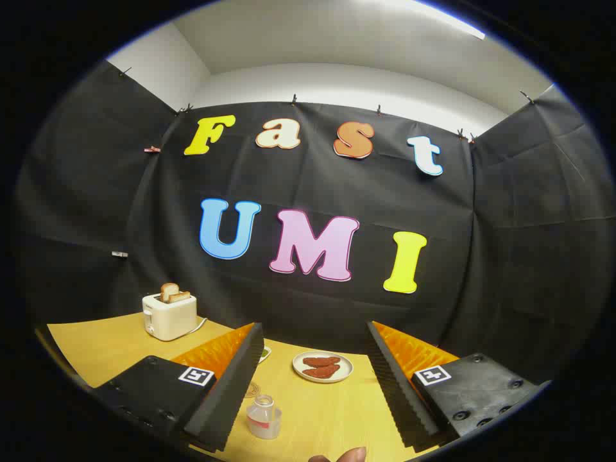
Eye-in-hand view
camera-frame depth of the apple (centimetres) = apple not visible
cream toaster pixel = column 169, row 314
